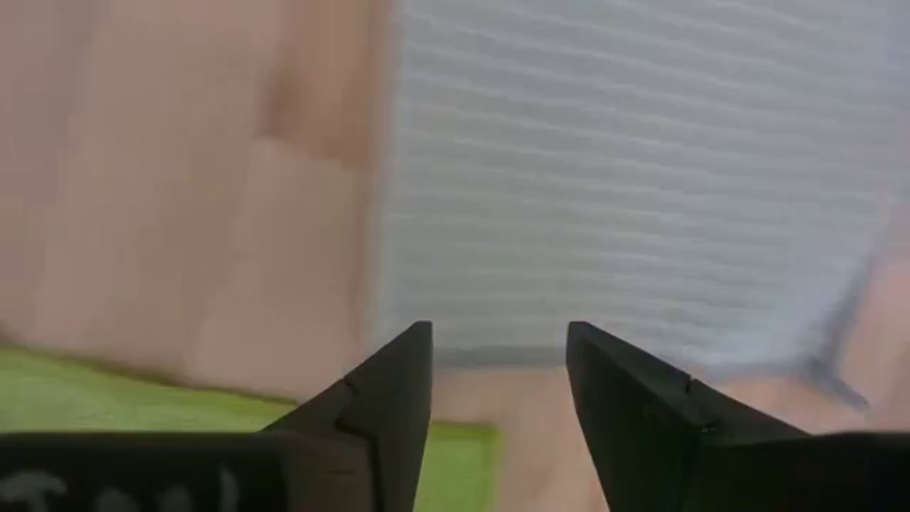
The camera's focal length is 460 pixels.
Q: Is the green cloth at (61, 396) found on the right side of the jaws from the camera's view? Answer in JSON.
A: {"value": false}
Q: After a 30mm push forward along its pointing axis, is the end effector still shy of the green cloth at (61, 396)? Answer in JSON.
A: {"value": false}
